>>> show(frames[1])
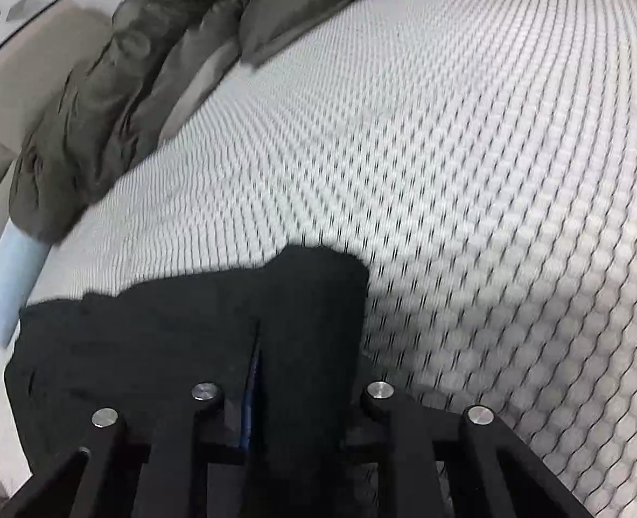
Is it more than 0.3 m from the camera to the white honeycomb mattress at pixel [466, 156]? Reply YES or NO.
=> NO.
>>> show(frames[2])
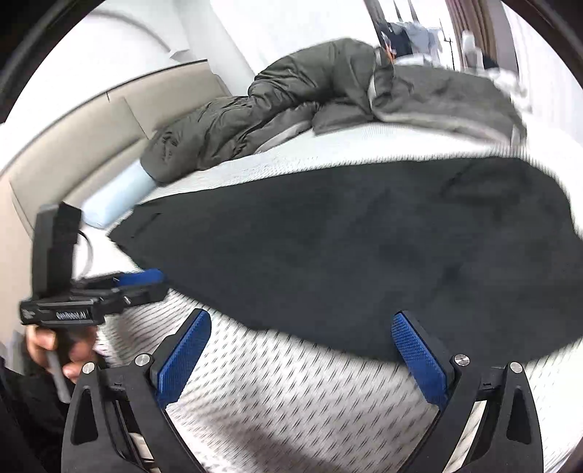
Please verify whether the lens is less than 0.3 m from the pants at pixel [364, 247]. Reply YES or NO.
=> YES.
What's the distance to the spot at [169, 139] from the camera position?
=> About 0.612 m.
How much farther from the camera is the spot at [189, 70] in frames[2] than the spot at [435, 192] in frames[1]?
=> 1.117 m.
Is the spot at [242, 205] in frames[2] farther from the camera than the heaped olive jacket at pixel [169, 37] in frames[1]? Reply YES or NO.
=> NO.
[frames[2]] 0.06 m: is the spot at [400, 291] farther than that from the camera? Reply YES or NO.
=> YES.
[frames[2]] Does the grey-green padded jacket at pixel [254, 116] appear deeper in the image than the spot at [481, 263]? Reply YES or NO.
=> YES.
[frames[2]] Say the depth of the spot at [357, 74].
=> About 0.506 m.
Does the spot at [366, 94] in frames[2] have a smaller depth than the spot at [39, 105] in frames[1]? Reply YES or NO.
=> YES.
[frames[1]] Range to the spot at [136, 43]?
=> About 0.379 m.
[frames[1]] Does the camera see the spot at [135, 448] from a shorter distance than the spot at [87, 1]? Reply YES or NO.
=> YES.
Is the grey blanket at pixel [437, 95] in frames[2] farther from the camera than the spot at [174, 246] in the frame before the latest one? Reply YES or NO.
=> YES.
